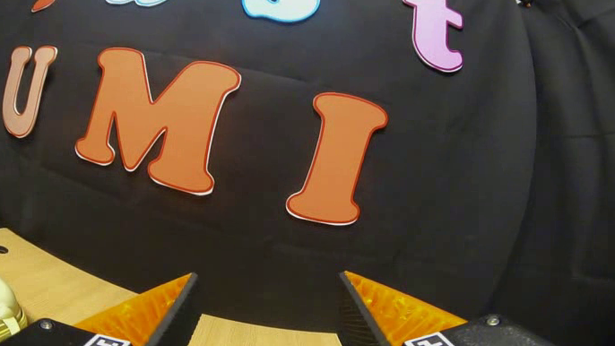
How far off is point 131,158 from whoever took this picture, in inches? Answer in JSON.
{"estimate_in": 21.7}
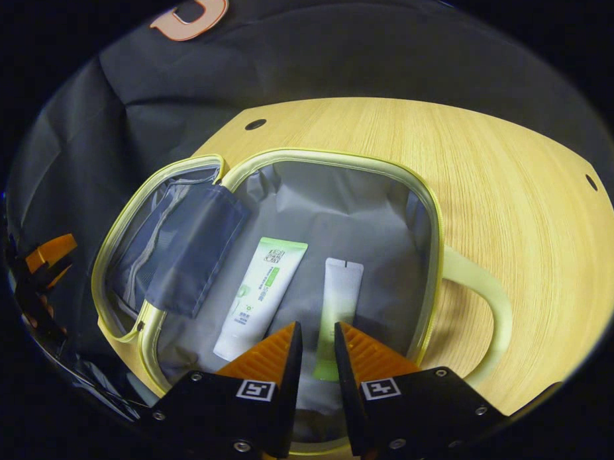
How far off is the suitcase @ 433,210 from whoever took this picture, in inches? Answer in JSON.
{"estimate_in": 5.4}
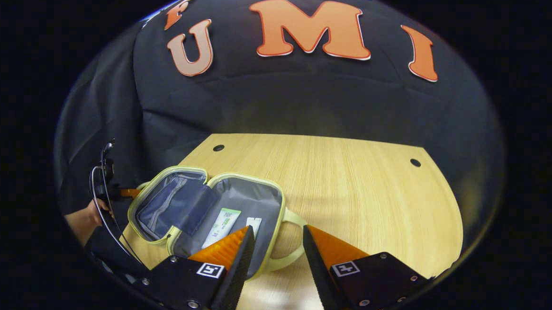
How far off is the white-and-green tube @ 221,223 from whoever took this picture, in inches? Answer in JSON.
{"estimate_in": 12.3}
